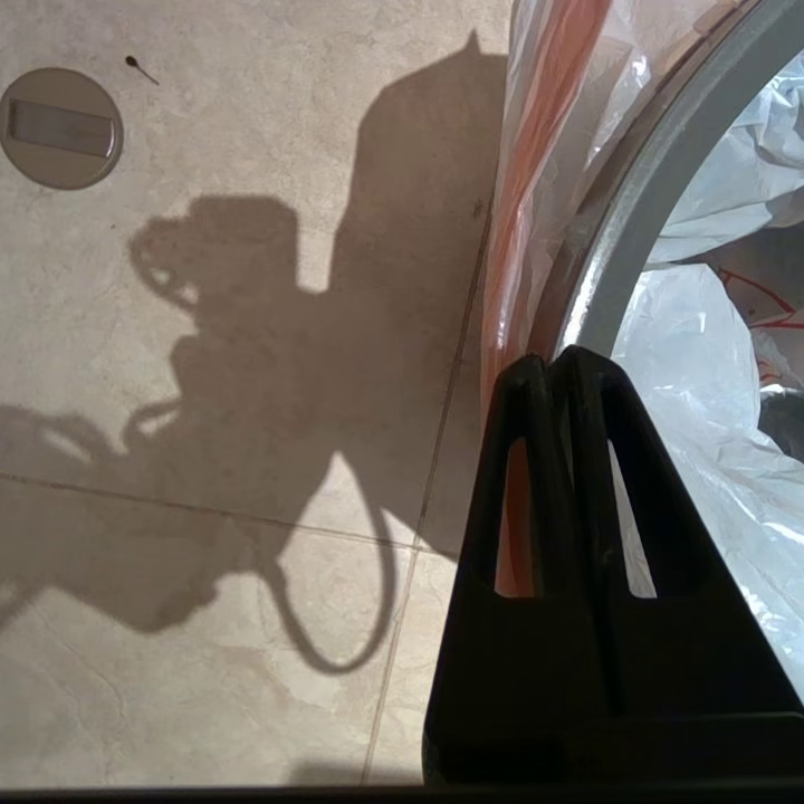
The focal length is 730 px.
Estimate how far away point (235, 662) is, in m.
0.411
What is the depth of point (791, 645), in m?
0.170
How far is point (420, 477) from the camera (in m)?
0.407
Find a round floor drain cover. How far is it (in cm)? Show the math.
Pixel: (58, 115)
Edge pixels: (59, 68), (59, 188)
Size in pixels = 188 - 68 = 120 px
Real size: about 5.7 cm
Distance = focal length * real size / size in pixels = 730 * 5.7 / 120 = 34.7 cm
